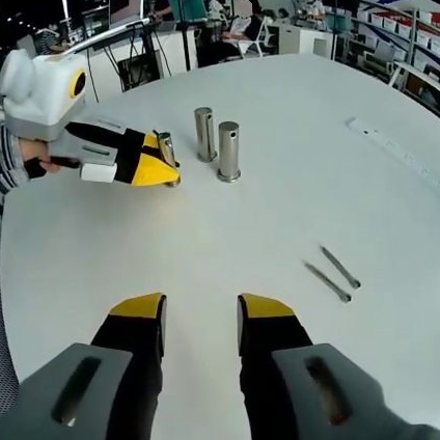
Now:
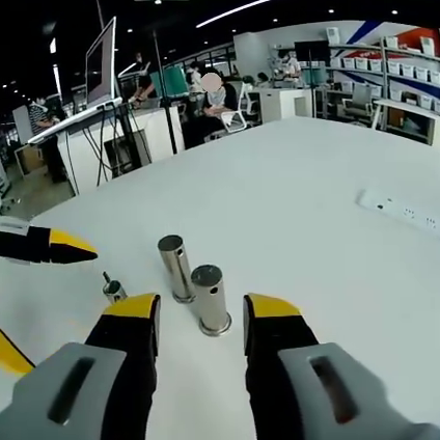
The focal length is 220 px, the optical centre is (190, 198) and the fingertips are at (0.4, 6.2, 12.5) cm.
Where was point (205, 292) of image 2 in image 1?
[226, 136]
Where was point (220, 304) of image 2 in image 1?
[235, 151]
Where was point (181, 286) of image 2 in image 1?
[205, 149]
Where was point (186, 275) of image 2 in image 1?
[210, 140]
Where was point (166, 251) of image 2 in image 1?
[200, 116]
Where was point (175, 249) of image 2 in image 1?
[206, 114]
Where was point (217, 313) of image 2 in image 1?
[230, 162]
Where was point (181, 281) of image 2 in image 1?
[206, 145]
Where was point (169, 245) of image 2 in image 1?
[202, 112]
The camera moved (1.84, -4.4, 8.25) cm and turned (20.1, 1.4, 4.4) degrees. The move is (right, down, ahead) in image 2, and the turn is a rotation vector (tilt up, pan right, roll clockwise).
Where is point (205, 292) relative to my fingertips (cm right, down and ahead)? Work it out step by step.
Same point in image 1: (226, 136)
Lens distortion: too large to triangulate
Estimated depth: about 12.2 cm
Right of the camera: about 0.9 cm
Down from the camera: about 5.6 cm
Offset = (right, down, depth) - fingertips = (0.9, 5.6, 12.2) - (0.4, 6.2, 12.5) = (0.5, -0.6, -0.3) cm
Would closing now pinch that exact spot? yes
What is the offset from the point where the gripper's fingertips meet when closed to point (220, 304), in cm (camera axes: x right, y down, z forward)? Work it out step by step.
Same point in image 1: (235, 151)
Lens distortion: too large to triangulate
Estimated depth: about 13.1 cm
Right of the camera: about 2.0 cm
Down from the camera: about 6.9 cm
Offset = (right, down, depth) - fingertips = (2.0, 6.9, 13.1) - (0.4, 6.2, 12.5) = (1.6, 0.7, 0.6) cm
Would closing now pinch that exact spot? maybe
